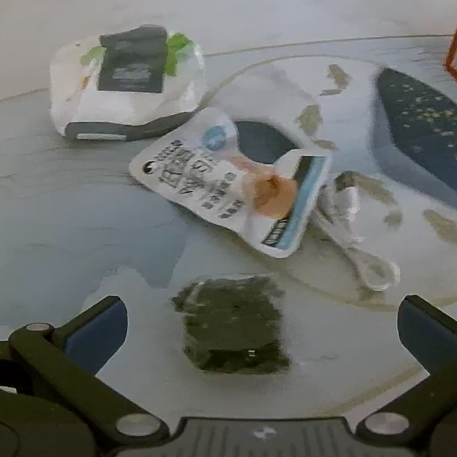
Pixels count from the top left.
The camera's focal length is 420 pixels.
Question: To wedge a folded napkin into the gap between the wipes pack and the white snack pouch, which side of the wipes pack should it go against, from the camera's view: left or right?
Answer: Right

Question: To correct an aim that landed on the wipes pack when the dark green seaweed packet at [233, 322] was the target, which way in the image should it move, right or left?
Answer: Right

